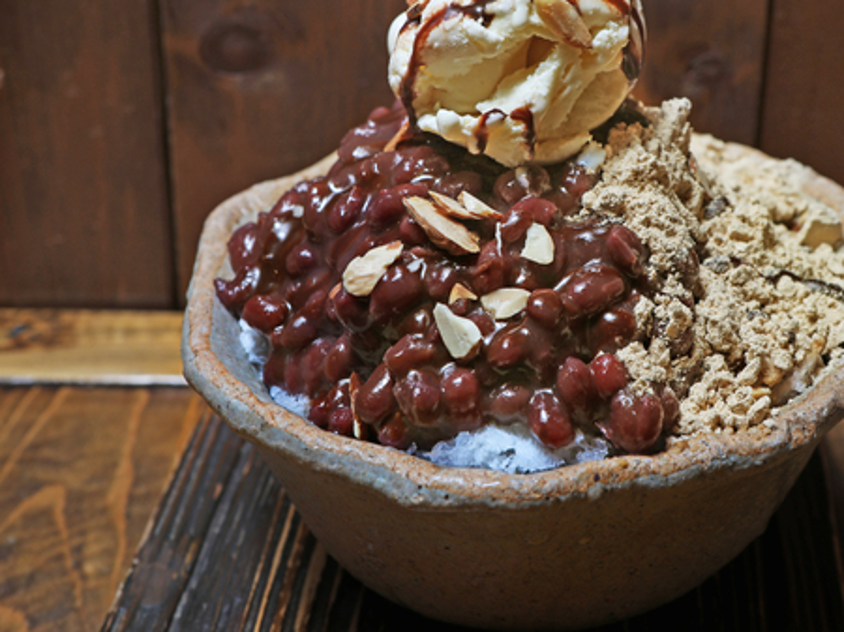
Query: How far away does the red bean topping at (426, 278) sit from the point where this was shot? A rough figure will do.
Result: 35 centimeters.
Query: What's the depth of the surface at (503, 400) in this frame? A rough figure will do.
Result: 34 centimeters.
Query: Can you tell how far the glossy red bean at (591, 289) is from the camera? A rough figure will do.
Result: 35 centimeters.
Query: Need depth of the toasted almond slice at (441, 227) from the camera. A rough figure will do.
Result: 35 centimeters.
